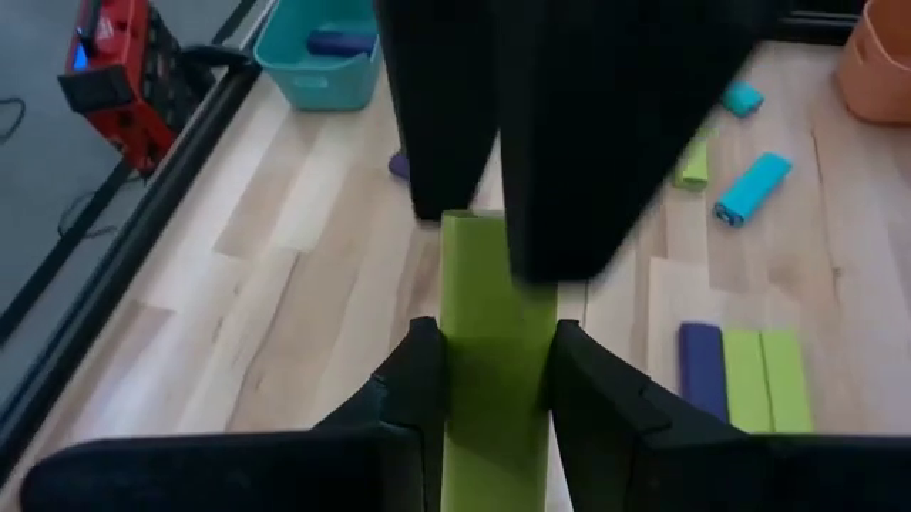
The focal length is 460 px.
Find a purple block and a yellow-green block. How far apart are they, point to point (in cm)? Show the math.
Purple block: at (703, 386), depth ≈ 29.5 cm
Yellow-green block: at (786, 377), depth ≈ 29.4 cm
Offset across the image ≈ 5.4 cm
Depth offset = 29.5 − 29.4 = 0.1 cm
Distance = √(offset across the image² + depth offset²) = √(5.4² + 0.1²) = 5.4 cm
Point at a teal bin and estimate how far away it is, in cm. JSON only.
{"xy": [323, 83], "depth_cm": 42.0}
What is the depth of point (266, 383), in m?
0.326
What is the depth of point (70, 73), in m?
1.215
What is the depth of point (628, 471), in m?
0.063
